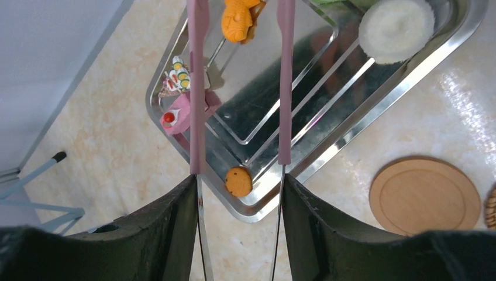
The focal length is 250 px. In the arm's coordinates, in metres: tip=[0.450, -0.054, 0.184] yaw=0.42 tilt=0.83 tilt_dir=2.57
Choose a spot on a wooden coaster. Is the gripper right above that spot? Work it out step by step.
Wooden coaster: pixel (423, 196)
Where the gripper would land: (317, 136)
Error right in the picture ≈ 0.107 m
Error up in the picture ≈ -0.048 m
Picture right, in the arm's axes = (cos(yaw), sin(yaw)) = (cos(0.42), sin(0.42)) = (0.913, 0.408)
Picture up, in the arm's axes = (-sin(yaw), cos(yaw)) = (-0.408, 0.913)
Move = error right · picture right + error up · picture up = 0.107 · (0.913, 0.408) + (-0.048) · (-0.408, 0.913) = (0.117, 0.000) m
Goal = tip + move = (0.450, -0.054) + (0.117, 0.000) = (0.567, -0.054) m
Length of the move = √(0.117² + 0.000²) = 0.117 m
Lined up (within 0.02 m)? 0.117 ≥ 0.02, so no
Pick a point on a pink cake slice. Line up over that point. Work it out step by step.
Pink cake slice: pixel (182, 114)
Where the gripper would land: (317, 136)
Error right in the picture ≈ -0.169 m
Error up in the picture ≈ 0.019 m
Picture right, in the arm's axes = (cos(yaw), sin(yaw)) = (cos(0.42), sin(0.42)) = (0.913, 0.408)
Picture up, in the arm's axes = (-sin(yaw), cos(yaw)) = (-0.408, 0.913)
Move = error right · picture right + error up · picture up = -0.169 · (0.913, 0.408) + 0.019 · (-0.408, 0.913) = (-0.162, -0.052) m
Goal = tip + move = (0.450, -0.054) + (-0.162, -0.052) = (0.288, -0.106) m
Length of the move = √((-0.162)² + (-0.052)²) = 0.170 m
Lined up before moving (within 0.02 m)? 0.170 ≥ 0.02, so no
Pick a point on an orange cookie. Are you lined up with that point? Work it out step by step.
Orange cookie: pixel (238, 182)
Where the gripper would land: (317, 136)
Error right in the picture ≈ -0.103 m
Error up in the picture ≈ -0.073 m
Picture right, in the arm's axes = (cos(yaw), sin(yaw)) = (cos(0.42), sin(0.42)) = (0.913, 0.408)
Picture up, in the arm's axes = (-sin(yaw), cos(yaw)) = (-0.408, 0.913)
Move = error right · picture right + error up · picture up = -0.103 · (0.913, 0.408) + (-0.073) · (-0.408, 0.913) = (-0.064, -0.109) m
Goal = tip + move = (0.450, -0.054) + (-0.064, -0.109) = (0.386, -0.163) m
Length of the move = √((-0.064)² + (-0.109)²) = 0.126 m
Lined up (within 0.02 m)? 0.126 ≥ 0.02, so no
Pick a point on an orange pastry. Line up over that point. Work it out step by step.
Orange pastry: pixel (237, 24)
Where the gripper would land: (317, 136)
Error right in the picture ≈ -0.092 m
Error up in the picture ≈ 0.123 m
Picture right, in the arm's axes = (cos(yaw), sin(yaw)) = (cos(0.42), sin(0.42)) = (0.913, 0.408)
Picture up, in the arm's axes = (-sin(yaw), cos(yaw)) = (-0.408, 0.913)
Move = error right · picture right + error up · picture up = -0.092 · (0.913, 0.408) + 0.123 · (-0.408, 0.913) = (-0.134, 0.075) m
Goal = tip + move = (0.450, -0.054) + (-0.134, 0.075) = (0.316, 0.021) m
Length of the move = √((-0.134)² + 0.075²) = 0.154 m
Lined up before moving (within 0.02 m)? 0.154 ≥ 0.02, so no
